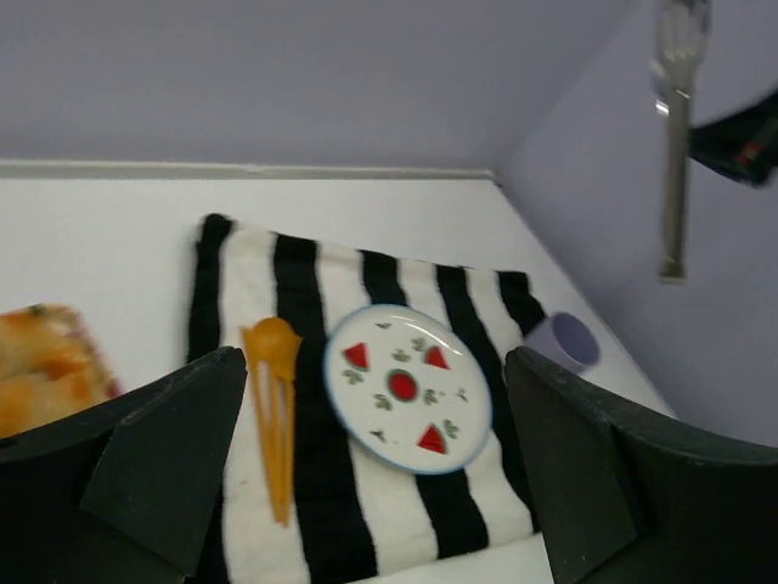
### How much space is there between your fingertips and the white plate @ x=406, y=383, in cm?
39.2 centimeters.

